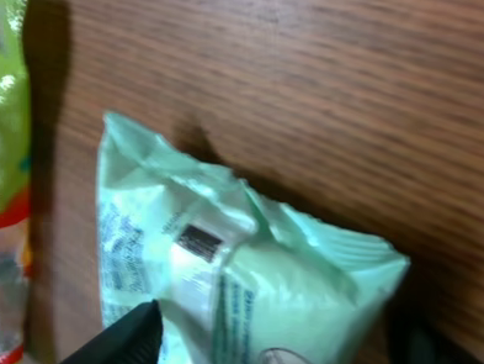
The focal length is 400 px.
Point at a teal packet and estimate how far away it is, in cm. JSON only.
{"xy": [272, 283], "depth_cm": 7.7}
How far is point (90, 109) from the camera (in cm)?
13.0
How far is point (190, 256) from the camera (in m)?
0.083
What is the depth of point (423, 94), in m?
0.080
